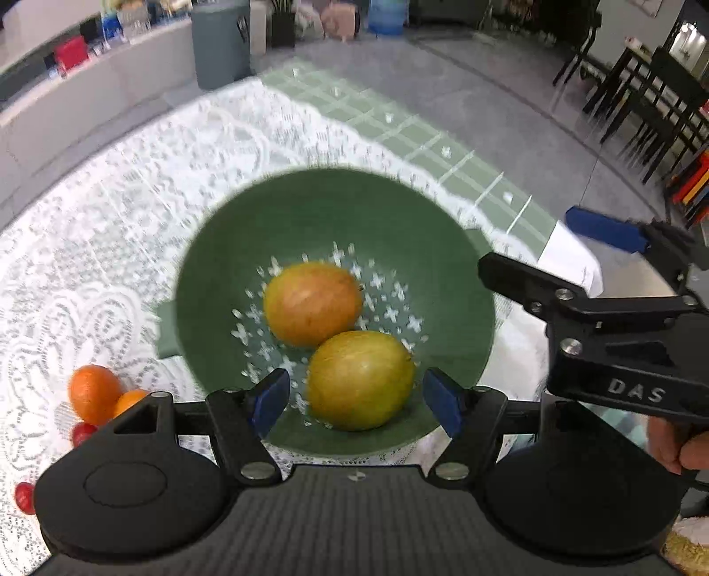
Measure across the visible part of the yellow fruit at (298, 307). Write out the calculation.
Real span ≈ 6.5 cm
Edge pixels: (268, 324), (355, 279)
Apparent span = √((355 − 268)² + (324 − 279)²) = 98 px
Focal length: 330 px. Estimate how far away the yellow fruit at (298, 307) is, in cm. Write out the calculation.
Depth = focal length × real span ÷ apparent span = 330 × 6.5 ÷ 98 = 21.9 cm
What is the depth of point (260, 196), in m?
0.219
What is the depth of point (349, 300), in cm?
21.6
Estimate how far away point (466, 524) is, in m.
0.045
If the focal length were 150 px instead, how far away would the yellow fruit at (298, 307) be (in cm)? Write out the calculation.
Depth = focal length × real span ÷ apparent span = 150 × 6.5 ÷ 98 = 9.9 cm
